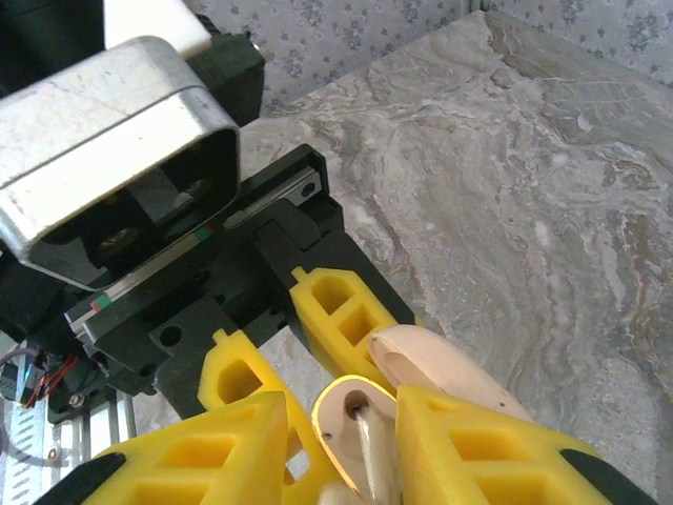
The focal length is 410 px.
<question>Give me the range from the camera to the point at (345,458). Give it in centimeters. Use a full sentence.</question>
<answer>Measured from the camera, the point at (345,458) is 9.9 cm away.</answer>
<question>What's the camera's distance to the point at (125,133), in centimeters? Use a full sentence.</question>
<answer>Along the camera's viewing axis, the point at (125,133) is 6.5 cm out.</answer>
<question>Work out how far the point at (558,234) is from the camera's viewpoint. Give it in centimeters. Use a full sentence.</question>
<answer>The distance between the lens and the point at (558,234) is 41.2 cm.</answer>
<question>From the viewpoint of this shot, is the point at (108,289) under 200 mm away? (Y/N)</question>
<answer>Y</answer>
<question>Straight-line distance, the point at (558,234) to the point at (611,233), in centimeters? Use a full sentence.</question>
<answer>The segment joining the point at (558,234) and the point at (611,233) has a length of 4.7 cm.</answer>
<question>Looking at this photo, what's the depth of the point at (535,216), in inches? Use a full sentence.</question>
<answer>Looking through the camera, the point at (535,216) is about 17.0 in away.</answer>
